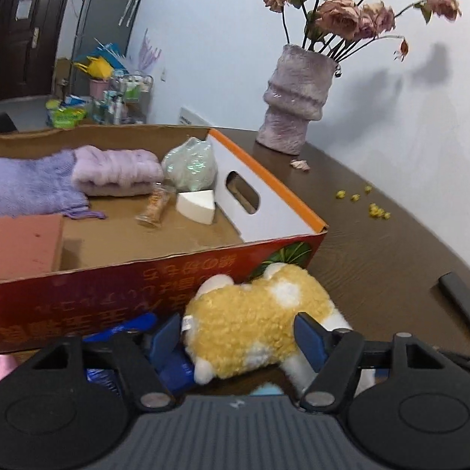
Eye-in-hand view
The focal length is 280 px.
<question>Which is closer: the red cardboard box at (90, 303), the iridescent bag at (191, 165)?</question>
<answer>The red cardboard box</answer>
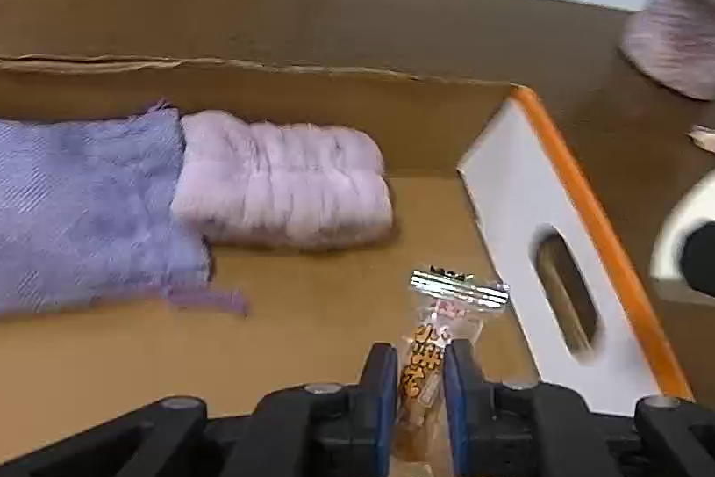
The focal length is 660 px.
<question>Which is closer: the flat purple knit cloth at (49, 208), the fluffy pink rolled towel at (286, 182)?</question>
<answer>The flat purple knit cloth</answer>
